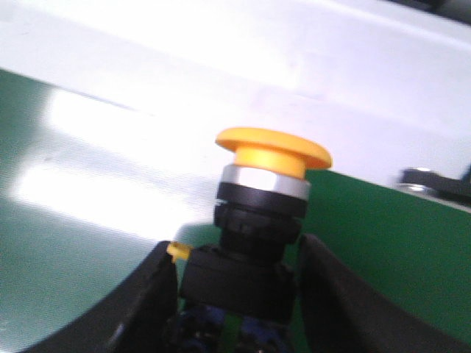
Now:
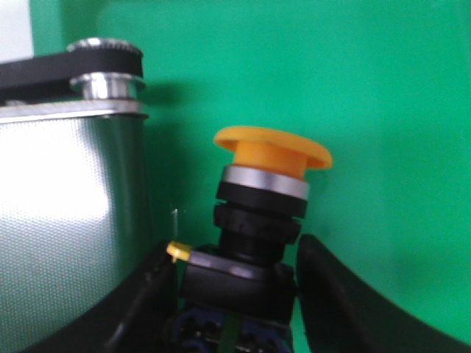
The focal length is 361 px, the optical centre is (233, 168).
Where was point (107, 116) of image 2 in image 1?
out of view
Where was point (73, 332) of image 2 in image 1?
on the gripper
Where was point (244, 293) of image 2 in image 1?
moved
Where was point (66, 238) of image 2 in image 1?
out of view
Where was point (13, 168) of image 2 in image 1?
out of view
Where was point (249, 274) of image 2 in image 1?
moved
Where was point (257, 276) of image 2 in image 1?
moved
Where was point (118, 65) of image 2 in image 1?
out of view
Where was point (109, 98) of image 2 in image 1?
out of view
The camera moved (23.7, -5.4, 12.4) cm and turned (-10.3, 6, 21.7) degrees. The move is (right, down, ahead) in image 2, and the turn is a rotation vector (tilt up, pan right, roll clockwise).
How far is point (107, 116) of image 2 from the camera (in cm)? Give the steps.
Same point in image 1: out of view, so can't triangulate
Depth by eye ~ 13.1 cm
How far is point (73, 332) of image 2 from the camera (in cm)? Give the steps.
Same point in image 1: it moves with the camera, so can't triangulate
Depth by eye ~ 7.0 cm
